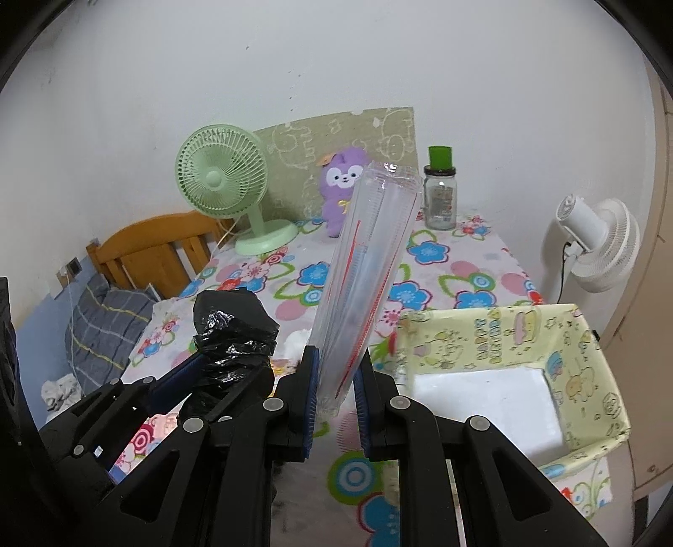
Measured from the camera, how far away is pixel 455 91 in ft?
1.471

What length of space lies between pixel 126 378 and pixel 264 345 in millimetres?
404

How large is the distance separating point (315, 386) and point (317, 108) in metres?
0.658

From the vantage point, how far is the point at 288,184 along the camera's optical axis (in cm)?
67.1

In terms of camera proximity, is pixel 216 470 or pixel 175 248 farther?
pixel 175 248

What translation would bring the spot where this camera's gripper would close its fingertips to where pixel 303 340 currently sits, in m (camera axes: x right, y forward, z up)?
(-0.039, 0.181, -0.027)

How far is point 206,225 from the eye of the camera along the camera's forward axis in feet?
2.401

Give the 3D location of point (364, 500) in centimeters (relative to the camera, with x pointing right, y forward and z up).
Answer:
(2.7, 17.4, -18.9)

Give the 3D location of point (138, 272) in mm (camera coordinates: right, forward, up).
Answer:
(-881, 920, 70)

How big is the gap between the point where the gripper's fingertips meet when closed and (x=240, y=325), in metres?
0.053

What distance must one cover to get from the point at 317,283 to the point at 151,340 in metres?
0.344

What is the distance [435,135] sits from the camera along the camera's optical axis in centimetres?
53.4

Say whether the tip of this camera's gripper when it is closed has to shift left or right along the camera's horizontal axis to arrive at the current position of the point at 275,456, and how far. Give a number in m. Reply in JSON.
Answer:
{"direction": "left", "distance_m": 0.019}

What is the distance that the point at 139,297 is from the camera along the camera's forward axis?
85.0 centimetres

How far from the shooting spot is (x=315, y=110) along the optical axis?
537 millimetres

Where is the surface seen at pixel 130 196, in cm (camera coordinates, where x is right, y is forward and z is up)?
(-78.2, 71.7, 35.1)

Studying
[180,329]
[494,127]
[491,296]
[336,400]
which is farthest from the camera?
[494,127]

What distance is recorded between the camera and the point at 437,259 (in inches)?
17.76

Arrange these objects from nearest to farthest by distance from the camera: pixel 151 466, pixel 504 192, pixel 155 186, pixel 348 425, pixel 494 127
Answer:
1. pixel 151 466
2. pixel 348 425
3. pixel 494 127
4. pixel 504 192
5. pixel 155 186

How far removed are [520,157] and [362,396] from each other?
0.763 metres

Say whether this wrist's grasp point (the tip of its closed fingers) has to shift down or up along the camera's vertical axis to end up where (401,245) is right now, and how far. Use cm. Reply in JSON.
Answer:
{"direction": "up", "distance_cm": 5.0}

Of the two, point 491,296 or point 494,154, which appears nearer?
point 491,296

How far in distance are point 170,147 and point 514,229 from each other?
1098 mm

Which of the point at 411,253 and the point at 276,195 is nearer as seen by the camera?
the point at 411,253

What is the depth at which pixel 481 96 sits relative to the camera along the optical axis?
436 millimetres

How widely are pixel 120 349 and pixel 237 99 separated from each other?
90.5cm

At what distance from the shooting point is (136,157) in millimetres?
625
